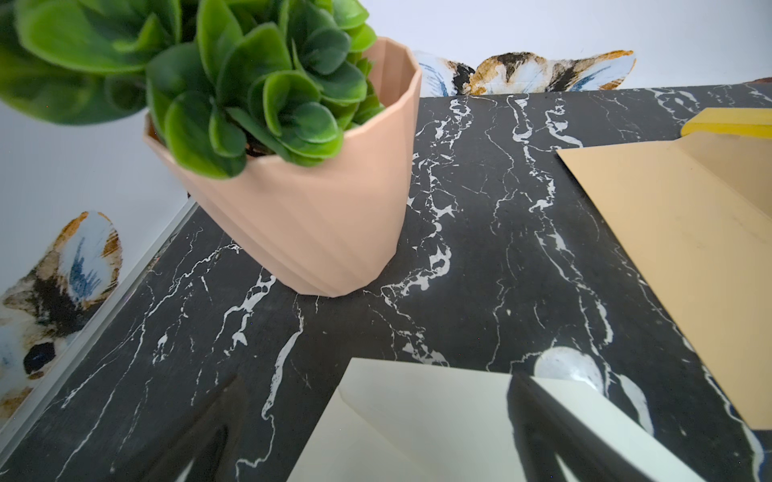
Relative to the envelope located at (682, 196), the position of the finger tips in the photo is lower.
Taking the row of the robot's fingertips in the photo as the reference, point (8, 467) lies below it.
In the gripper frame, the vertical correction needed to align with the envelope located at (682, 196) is 1.6cm up.
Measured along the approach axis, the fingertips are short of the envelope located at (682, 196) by 14.2cm.
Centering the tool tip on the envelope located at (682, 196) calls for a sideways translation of 24.3cm right.
